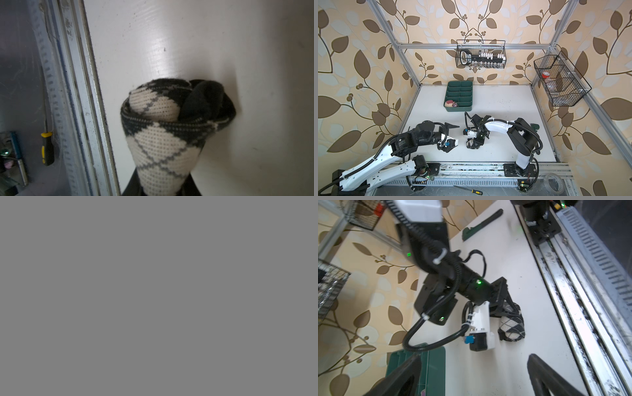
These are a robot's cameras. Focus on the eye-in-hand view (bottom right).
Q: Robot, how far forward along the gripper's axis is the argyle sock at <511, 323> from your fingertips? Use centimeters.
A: The argyle sock at <511, 323> is 14.5 centimeters ahead.
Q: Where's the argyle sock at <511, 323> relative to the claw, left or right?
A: Pretty sure it's right.
